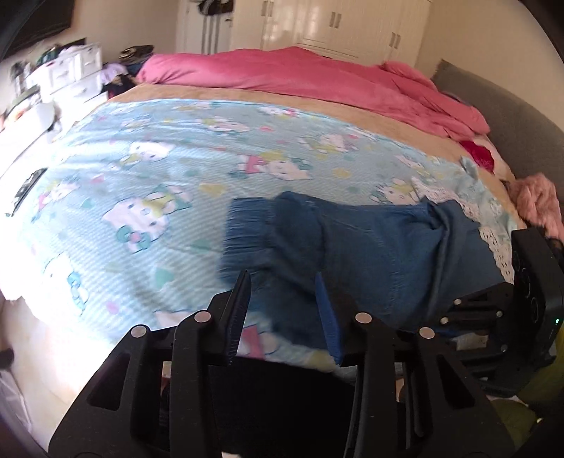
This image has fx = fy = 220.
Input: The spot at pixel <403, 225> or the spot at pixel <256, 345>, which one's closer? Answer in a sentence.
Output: Comparing the spot at pixel <256, 345> and the spot at pixel <403, 225>, the smaller distance from the camera belongs to the spot at pixel <256, 345>.
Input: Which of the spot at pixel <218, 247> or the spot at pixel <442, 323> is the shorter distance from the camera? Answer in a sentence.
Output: For the spot at pixel <218, 247> versus the spot at pixel <442, 323>, closer to the camera is the spot at pixel <442, 323>.
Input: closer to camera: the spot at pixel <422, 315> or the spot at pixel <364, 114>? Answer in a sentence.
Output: Of the spot at pixel <422, 315> and the spot at pixel <364, 114>, the camera is closer to the spot at pixel <422, 315>.
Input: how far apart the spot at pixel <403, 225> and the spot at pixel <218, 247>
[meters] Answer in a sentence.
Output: The spot at pixel <403, 225> and the spot at pixel <218, 247> sit about 0.238 metres from each other.
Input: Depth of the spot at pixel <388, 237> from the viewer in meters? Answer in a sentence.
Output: The spot at pixel <388, 237> lies at roughly 0.251 metres from the camera.
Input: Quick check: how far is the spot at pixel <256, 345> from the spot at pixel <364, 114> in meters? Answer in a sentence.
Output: As the crow flies, the spot at pixel <256, 345> to the spot at pixel <364, 114> is 0.801 metres.
